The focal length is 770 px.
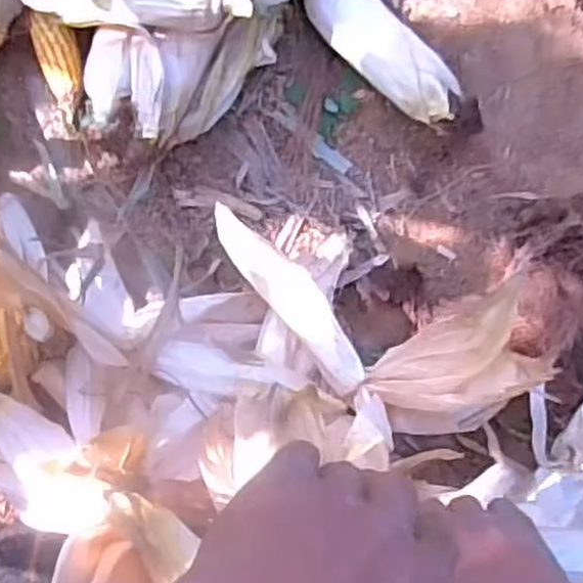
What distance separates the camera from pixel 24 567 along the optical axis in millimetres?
675

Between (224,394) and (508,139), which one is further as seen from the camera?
(508,139)

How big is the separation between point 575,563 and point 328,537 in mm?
354

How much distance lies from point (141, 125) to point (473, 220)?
350 mm

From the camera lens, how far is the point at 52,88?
2.751ft

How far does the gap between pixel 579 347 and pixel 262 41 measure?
43.0 cm

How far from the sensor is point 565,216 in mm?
780

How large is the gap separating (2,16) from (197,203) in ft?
0.880

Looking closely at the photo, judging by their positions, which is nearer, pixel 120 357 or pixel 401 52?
pixel 120 357

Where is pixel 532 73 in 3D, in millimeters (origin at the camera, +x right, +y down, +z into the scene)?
(238, -213, 883)

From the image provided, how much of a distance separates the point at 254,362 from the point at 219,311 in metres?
0.075

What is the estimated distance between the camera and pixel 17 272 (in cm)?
60.4

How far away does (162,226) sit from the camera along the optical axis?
82.8cm

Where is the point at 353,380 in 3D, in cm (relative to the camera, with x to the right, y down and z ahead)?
(5.6, 8.6, 73.6)

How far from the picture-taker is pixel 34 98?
85.2cm

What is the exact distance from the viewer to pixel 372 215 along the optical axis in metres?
0.864

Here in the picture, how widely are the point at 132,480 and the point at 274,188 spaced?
37.7cm

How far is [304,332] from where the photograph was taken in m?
0.731

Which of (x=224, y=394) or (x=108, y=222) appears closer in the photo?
(x=224, y=394)

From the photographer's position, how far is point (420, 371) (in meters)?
0.682

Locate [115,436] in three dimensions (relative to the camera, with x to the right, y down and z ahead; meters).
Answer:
(-0.153, 0.125, 0.645)
